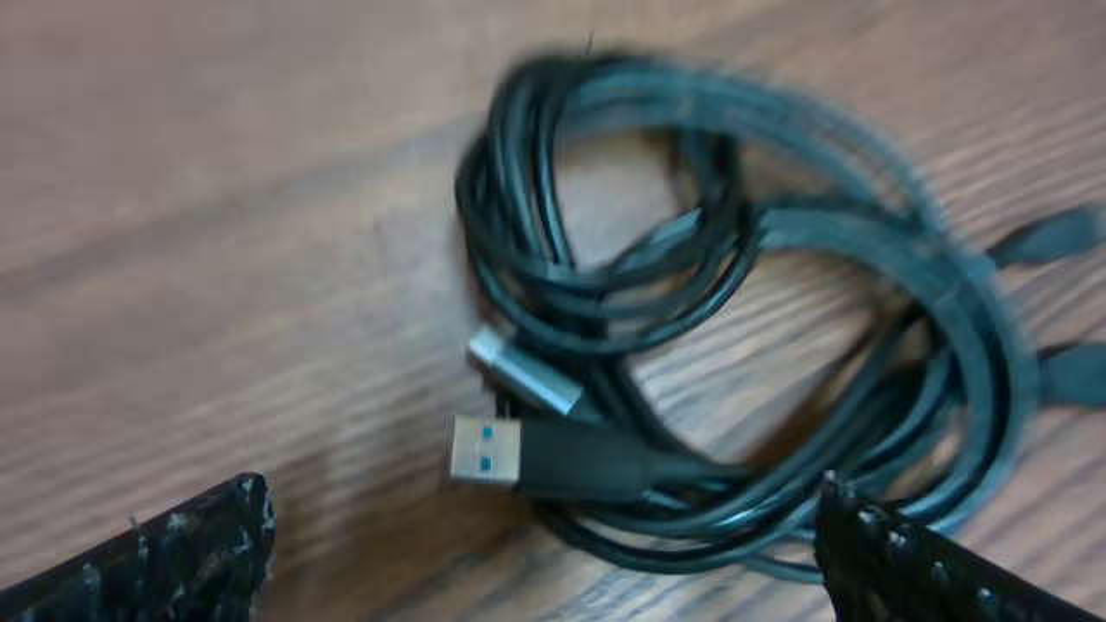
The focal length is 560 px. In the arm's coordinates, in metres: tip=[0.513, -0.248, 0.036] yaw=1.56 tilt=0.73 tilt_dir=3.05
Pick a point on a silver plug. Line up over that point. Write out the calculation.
Silver plug: pixel (526, 374)
Where the gripper would land: (542, 503)
Gap right in the image ≈ -0.003 m
Gap up in the image ≈ 0.027 m
Image right, in the arm's axes = (cos(yaw), sin(yaw)) = (cos(1.56), sin(1.56)) = (0.011, 1.000)
Image up, in the arm's axes = (-sin(yaw), cos(yaw)) = (-1.000, 0.011)
Move = gap right × image right + gap up × image up = -0.003 × (0.011, 1.000) + 0.027 × (-1.000, 0.011) = (-0.027, -0.003) m
Goal = tip + move = (0.513, -0.248) + (-0.027, -0.003) = (0.486, -0.251) m
Length of the move = √((-0.027)² + (-0.003)²) = 0.027 m
Lined up before moving (within 0.02 m)? 0.027 ≥ 0.02, so no
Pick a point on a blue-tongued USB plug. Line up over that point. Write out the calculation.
Blue-tongued USB plug: pixel (488, 451)
Where the gripper would land: (542, 503)
Gap right in the image ≈ -0.011 m
Gap up in the image ≈ 0.010 m
Image right, in the arm's axes = (cos(yaw), sin(yaw)) = (cos(1.56), sin(1.56)) = (0.011, 1.000)
Image up, in the arm's axes = (-sin(yaw), cos(yaw)) = (-1.000, 0.011)
Move = gap right × image right + gap up × image up = -0.011 × (0.011, 1.000) + 0.010 × (-1.000, 0.011) = (-0.010, -0.011) m
Goal = tip + move = (0.513, -0.248) + (-0.010, -0.011) = (0.503, -0.259) m
Length of the move = √((-0.010)² + (-0.011)²) = 0.015 m
Lined up before moving (within 0.02 m)? 0.015 < 0.02, so yes
